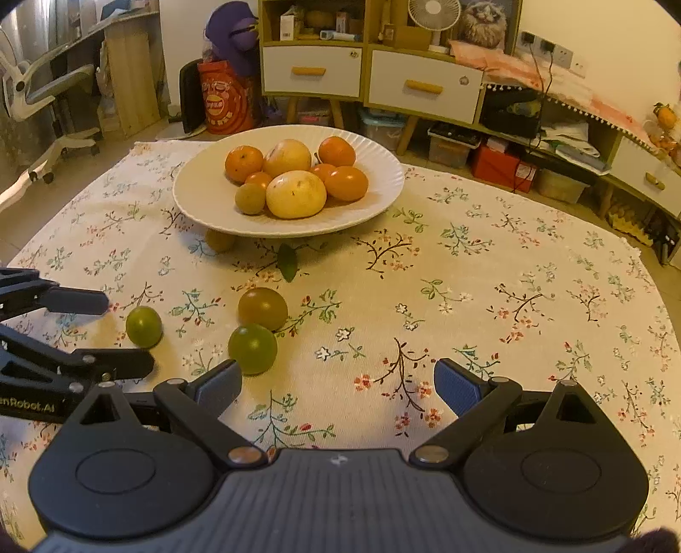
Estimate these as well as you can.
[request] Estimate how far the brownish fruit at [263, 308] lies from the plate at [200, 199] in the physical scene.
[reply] 12.5cm
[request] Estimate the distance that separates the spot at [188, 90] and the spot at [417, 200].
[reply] 124.6cm
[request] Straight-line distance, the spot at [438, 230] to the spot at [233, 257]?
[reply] 17.7cm
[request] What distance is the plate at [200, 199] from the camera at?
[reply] 24.4cm
